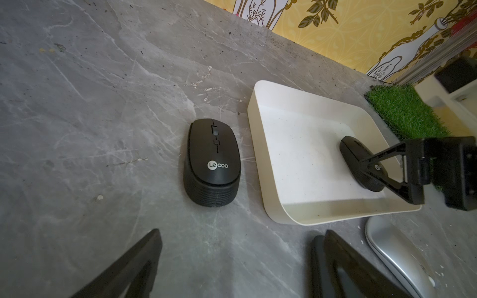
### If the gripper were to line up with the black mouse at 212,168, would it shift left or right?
Left.

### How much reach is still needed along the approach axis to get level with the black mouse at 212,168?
Around 7.1 centimeters.

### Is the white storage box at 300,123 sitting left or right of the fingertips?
Right.

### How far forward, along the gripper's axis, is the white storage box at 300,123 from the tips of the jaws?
Around 22.5 centimeters.

